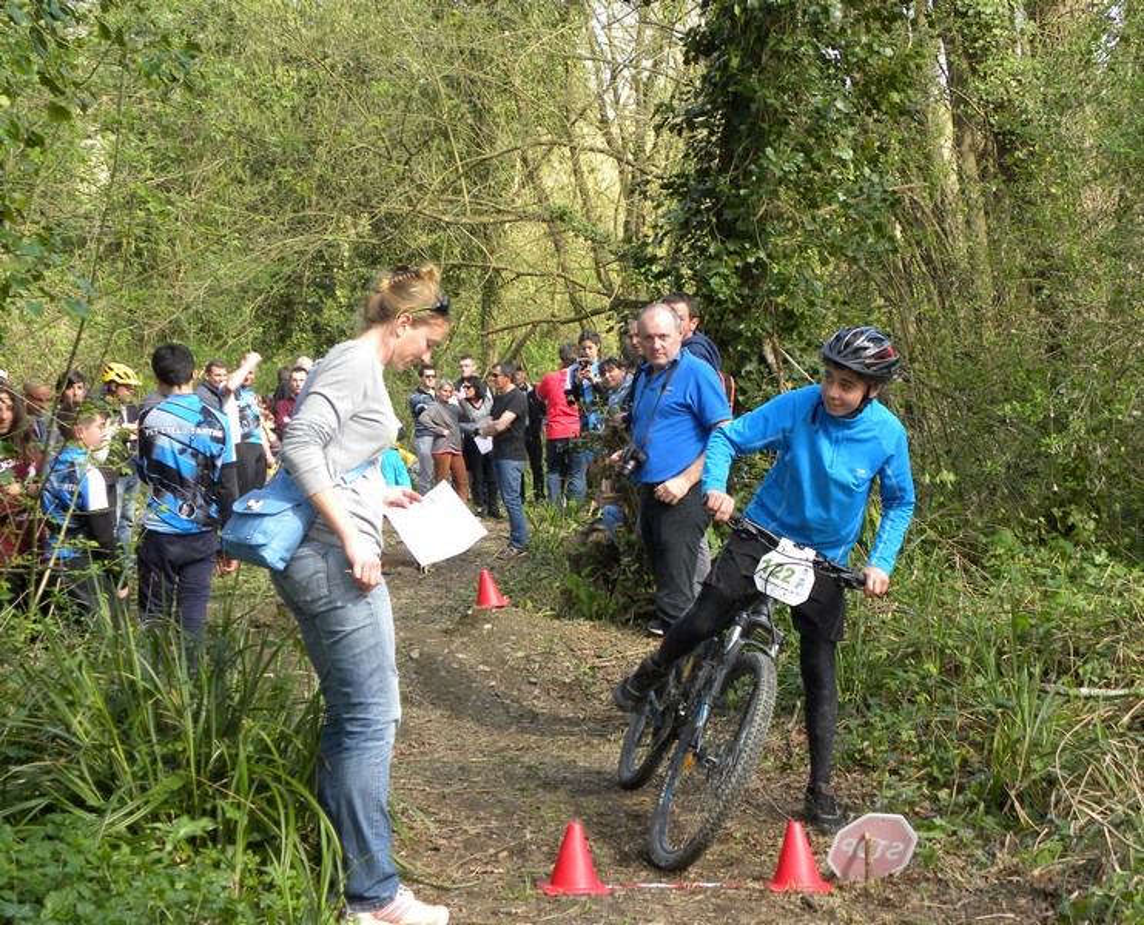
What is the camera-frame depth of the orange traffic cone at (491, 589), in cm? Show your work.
Edges: (487, 568), (487, 609)
Real span across the view ~ 30.6 cm
Apparent span = 609 - 568 = 41 px
Focal length ~ 1300 px
Distance from the camera = focal length * real span / apparent span = 1300 * 30.6 / 41 = 970.2 cm
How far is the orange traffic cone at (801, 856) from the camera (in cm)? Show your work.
Edges: (798, 820), (798, 892)
Real span across the view ~ 25.8 cm
Apparent span = 892 - 820 = 72 px
Distance from the camera = focal length * real span / apparent span = 1300 * 25.8 / 72 = 465.8 cm
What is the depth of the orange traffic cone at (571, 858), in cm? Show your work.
Edges: (575, 820), (575, 895)
Real span across the view ~ 26.6 cm
Apparent span = 895 - 820 = 75 px
Distance from the camera = focal length * real span / apparent span = 1300 * 26.6 / 75 = 461.1 cm
